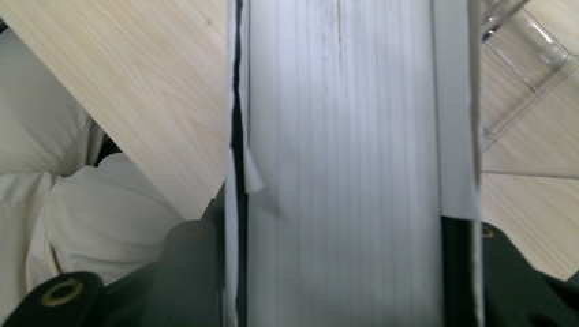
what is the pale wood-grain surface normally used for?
working or putting things on
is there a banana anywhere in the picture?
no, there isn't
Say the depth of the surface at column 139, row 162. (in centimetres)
approx. 29.2cm
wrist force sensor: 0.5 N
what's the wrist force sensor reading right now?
0.5 N
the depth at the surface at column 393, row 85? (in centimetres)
approx. 6.7cm
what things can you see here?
a white ridged object, a clear plastic item, a wood-grain surface, light-coloured clothing, dark gripper parts
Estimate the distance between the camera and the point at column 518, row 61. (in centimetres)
approx. 26.3cm
